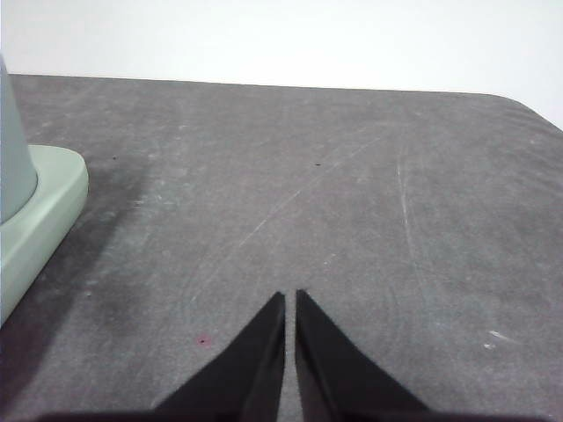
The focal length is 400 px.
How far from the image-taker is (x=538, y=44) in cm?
65.2

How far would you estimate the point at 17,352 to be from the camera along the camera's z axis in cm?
23.4

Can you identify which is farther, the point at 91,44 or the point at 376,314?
the point at 91,44

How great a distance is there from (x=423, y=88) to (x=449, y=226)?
40.7 centimetres

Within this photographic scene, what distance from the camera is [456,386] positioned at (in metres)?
0.233

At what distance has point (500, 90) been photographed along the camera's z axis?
27.36 inches

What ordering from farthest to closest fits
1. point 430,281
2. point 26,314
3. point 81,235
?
point 81,235 > point 430,281 > point 26,314

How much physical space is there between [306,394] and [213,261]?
0.218 m

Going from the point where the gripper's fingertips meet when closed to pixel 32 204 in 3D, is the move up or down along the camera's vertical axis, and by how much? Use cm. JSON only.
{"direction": "up", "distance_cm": 3.3}

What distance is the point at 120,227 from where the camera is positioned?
33.7 cm

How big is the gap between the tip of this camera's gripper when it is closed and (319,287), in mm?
174

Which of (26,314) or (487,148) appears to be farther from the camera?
(487,148)

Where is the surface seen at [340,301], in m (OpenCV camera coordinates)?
(0.037, 0.065, 0.283)

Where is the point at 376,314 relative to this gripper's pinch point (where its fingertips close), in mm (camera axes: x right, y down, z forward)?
(60, 43, 152)

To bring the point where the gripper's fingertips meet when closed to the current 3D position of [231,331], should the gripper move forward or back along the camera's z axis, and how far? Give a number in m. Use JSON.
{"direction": "forward", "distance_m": 0.133}

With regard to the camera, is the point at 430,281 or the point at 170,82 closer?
the point at 430,281

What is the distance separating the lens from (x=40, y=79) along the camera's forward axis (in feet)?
2.091

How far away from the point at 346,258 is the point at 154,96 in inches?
17.14

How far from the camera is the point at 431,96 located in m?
0.691

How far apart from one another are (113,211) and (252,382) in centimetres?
32.1

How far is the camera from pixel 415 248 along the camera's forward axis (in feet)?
1.108

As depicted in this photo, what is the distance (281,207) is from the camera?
0.377 metres

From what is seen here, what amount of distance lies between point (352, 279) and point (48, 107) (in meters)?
0.486

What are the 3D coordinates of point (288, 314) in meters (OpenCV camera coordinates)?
(0.000, 0.071, 0.270)

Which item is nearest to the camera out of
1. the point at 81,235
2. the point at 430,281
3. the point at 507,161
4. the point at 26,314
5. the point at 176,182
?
the point at 26,314

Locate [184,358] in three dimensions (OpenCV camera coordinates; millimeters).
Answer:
(-62, 89, 238)

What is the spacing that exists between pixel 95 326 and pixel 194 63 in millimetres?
521
